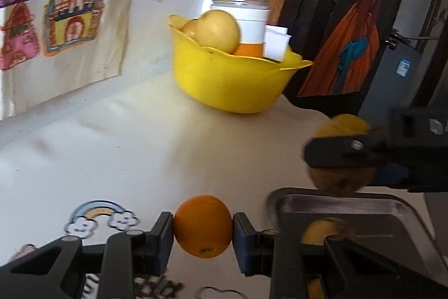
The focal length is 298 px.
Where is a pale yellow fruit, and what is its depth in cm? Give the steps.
Location: (218, 29)
Edges: (195, 23), (240, 36)
Size in the image = sqrt((240 - 195)**2 + (36 - 23)**2) = 47 px
Actual size ~ 5.5 cm
Depth = focal length * actual size / size in the image = 298 * 5.5 / 47 = 34.9 cm
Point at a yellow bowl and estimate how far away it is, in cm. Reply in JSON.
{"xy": [232, 78], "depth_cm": 36.0}
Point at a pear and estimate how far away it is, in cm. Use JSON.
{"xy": [340, 178], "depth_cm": 16.8}
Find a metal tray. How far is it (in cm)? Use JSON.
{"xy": [376, 222], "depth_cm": 28.0}
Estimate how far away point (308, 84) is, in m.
0.845
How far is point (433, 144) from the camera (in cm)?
10.1
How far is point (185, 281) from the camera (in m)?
0.191
